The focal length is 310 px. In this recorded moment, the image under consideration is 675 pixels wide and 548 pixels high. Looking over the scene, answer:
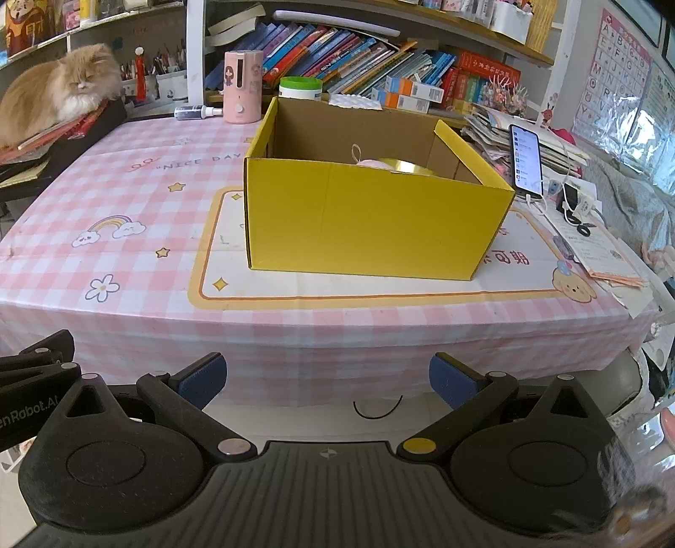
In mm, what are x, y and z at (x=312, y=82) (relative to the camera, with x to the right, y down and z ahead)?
(-28, -412, 567)

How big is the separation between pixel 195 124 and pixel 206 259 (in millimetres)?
466

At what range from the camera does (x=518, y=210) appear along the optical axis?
1.622 feet

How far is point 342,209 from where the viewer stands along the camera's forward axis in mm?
260

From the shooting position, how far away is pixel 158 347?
0.908ft

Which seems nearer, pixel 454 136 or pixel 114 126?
pixel 454 136

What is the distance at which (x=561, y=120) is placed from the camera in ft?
3.094

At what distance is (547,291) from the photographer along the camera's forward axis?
345mm

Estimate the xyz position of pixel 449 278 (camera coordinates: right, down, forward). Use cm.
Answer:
(13.6, -0.1, 33.1)

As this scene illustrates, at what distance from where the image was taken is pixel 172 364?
11.55 inches

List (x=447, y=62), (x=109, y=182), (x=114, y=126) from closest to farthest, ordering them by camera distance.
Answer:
(x=109, y=182), (x=114, y=126), (x=447, y=62)

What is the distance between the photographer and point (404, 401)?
39.35 inches

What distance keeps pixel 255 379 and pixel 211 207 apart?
21.8cm

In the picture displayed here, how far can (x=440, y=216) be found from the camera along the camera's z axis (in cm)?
26.8

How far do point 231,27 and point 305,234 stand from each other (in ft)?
2.154

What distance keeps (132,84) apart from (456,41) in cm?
100.1

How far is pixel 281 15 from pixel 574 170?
785 millimetres

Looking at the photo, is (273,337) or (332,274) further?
(332,274)

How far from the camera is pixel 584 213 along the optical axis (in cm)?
49.9

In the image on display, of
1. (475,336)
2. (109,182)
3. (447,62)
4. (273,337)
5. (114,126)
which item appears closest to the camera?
(273,337)

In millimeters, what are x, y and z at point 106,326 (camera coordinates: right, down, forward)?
(-216, 46, 255)

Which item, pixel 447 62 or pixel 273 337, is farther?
pixel 447 62

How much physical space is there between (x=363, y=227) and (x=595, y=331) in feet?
1.354
